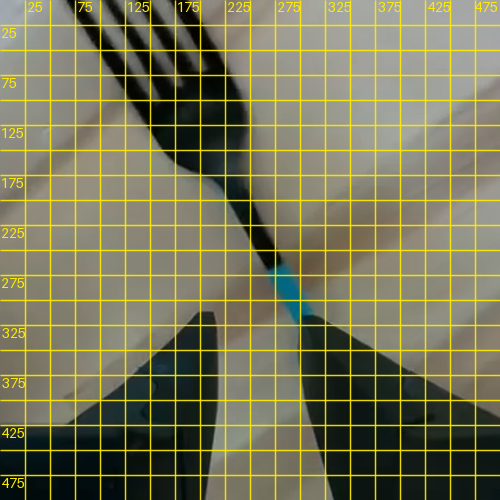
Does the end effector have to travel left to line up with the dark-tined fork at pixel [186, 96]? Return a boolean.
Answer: True
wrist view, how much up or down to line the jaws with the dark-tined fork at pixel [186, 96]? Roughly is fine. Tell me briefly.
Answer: Approximately 54 mm up.
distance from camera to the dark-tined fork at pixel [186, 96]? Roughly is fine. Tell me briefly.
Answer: 114 mm from the camera.
